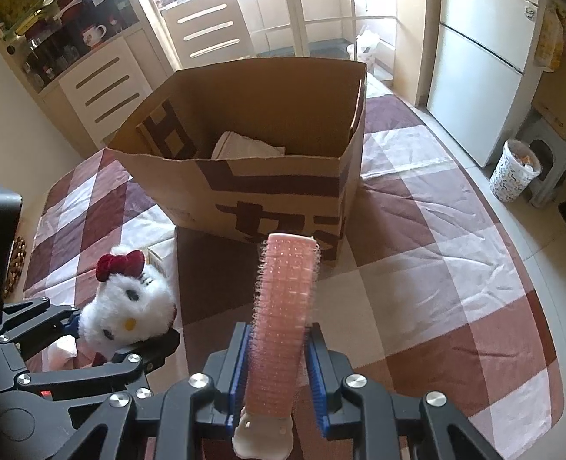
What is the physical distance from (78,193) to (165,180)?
42.8 centimetres

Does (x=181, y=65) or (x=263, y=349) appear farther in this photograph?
(x=181, y=65)

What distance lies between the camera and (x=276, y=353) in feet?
0.33

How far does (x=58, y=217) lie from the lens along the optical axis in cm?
44.7

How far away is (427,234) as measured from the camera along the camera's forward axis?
0.29 meters

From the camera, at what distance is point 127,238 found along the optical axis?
367 mm

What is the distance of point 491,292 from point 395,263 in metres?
0.13

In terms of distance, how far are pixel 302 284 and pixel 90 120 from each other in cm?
132.5

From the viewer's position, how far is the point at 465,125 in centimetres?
118.9

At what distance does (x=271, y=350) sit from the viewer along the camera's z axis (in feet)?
0.34

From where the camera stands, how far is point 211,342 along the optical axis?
0.27m

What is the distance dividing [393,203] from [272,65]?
219 millimetres

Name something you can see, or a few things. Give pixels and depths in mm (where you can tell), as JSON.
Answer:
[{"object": "plush", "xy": [127, 311], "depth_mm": 125}, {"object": "box", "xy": [281, 202], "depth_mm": 201}, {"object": "fridge", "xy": [481, 63]}, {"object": "pink hair roller", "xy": [284, 328], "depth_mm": 104}, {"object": "white cabinet", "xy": [103, 89], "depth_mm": 865}]

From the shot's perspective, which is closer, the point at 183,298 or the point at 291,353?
the point at 291,353

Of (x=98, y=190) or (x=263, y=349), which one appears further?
(x=98, y=190)

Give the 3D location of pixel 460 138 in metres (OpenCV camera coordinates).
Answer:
(1.052, -0.575, 1.272)

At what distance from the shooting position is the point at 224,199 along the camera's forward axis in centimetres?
21.9

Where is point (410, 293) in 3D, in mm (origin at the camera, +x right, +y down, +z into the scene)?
(140, 66, 262)
